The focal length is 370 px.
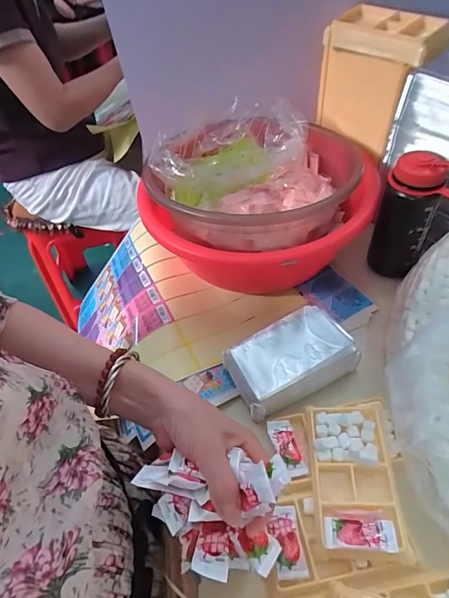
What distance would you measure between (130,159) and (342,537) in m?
1.099

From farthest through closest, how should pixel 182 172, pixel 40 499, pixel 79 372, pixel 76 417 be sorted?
1. pixel 182 172
2. pixel 79 372
3. pixel 76 417
4. pixel 40 499

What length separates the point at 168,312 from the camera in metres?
0.508

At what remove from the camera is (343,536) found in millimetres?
318

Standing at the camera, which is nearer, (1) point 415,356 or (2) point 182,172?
(1) point 415,356

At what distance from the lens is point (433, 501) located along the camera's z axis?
0.315 metres

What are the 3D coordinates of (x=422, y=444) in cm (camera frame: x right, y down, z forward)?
(17.4, 12.8, 32.5)

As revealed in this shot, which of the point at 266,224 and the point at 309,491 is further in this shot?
the point at 266,224

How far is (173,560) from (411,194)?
45.6 cm

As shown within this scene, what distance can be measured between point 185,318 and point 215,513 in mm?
266

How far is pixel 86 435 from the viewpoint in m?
0.281

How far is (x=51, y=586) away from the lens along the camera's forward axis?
0.689 ft

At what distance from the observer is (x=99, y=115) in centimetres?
104.8

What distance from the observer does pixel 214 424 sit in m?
0.298

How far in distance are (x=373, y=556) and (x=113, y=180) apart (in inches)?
34.98

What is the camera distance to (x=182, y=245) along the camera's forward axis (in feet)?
1.438

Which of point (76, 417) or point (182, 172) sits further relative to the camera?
point (182, 172)

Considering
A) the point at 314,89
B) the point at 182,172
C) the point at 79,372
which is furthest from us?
the point at 314,89

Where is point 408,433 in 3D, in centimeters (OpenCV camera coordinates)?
(16.4, 12.1, 33.1)

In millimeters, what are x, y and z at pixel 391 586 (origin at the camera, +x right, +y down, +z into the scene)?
(139, 240, 308)

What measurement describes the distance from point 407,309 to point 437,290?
37mm

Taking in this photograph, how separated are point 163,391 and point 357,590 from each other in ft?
0.760

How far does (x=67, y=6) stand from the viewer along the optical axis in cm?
203.7
